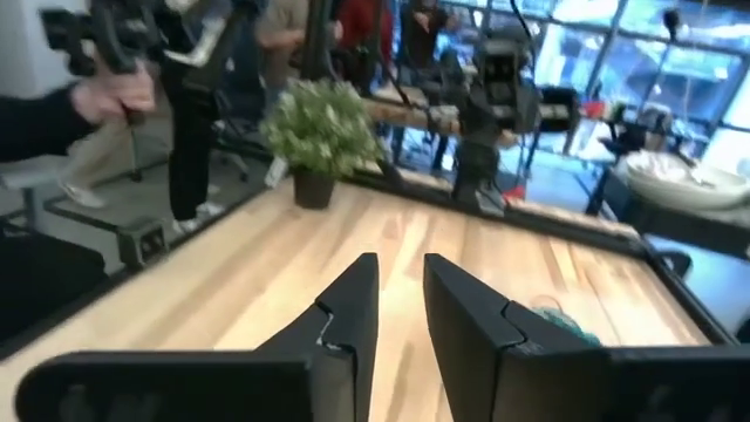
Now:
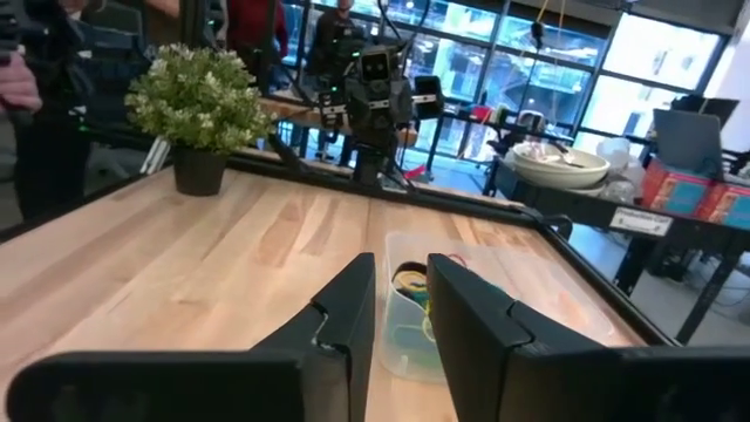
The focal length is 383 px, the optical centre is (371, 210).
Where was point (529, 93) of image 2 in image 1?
[656, 82]
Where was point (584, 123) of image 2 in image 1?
[726, 119]
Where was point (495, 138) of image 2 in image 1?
[607, 136]
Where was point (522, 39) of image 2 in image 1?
[652, 18]
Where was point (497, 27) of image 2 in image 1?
[621, 9]
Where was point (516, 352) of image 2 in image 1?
on the gripper
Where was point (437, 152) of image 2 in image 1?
[540, 147]
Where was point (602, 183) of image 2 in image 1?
[740, 204]
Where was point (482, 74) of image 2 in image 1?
[598, 61]
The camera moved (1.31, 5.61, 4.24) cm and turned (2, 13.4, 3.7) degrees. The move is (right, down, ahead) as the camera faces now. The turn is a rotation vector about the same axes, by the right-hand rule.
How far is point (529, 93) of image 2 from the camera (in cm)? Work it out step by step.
Match in image 1: (656, 82)
Lens distortion: small
Without the rotation = (656, 82) rotated by (-2, -13.4, -3.7) degrees = (527, 99)
Shift in y = 99 − 93 = 6 px, too small to triangulate
Estimated depth ≈ 441.8 cm
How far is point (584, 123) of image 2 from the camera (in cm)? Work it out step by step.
Match in image 1: (726, 119)
Lens distortion: small
Without the rotation = (726, 119) rotated by (-2, -13.4, -3.7) degrees = (580, 130)
Shift in y = 130 − 123 = 7 px, too small to triangulate
Estimated depth ≈ 450.9 cm
